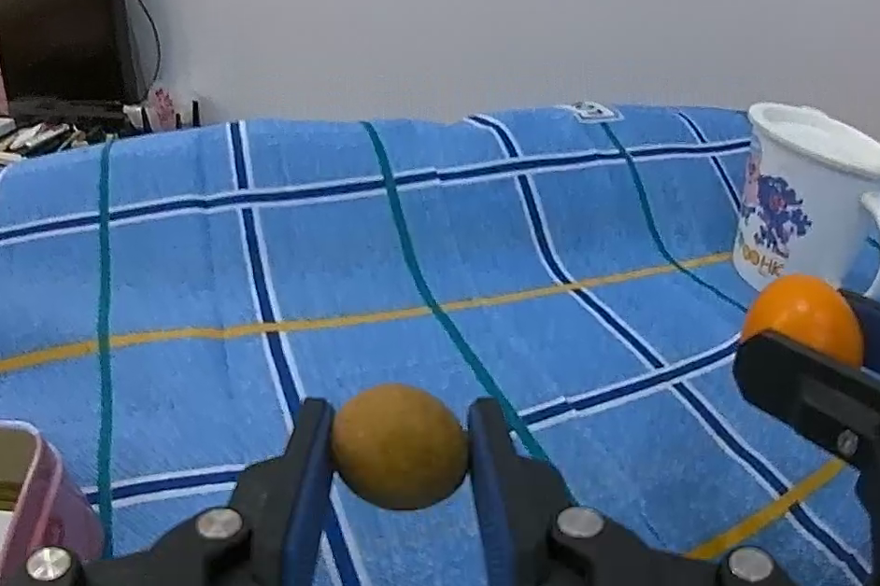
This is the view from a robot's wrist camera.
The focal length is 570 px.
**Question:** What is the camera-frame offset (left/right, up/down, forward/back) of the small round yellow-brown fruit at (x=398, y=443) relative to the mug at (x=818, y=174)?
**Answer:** left 8.3 inches; down 3.2 inches; back 4.9 inches

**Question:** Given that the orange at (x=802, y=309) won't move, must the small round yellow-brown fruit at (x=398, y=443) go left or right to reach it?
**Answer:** right

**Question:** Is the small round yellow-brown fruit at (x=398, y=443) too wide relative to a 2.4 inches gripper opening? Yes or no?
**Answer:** no

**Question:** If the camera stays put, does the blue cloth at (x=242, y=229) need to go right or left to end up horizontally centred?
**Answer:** right

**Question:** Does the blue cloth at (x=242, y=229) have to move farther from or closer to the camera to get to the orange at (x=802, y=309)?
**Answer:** closer

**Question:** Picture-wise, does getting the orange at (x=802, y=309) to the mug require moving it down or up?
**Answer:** up

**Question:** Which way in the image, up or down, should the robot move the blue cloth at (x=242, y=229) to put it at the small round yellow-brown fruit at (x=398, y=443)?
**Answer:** down

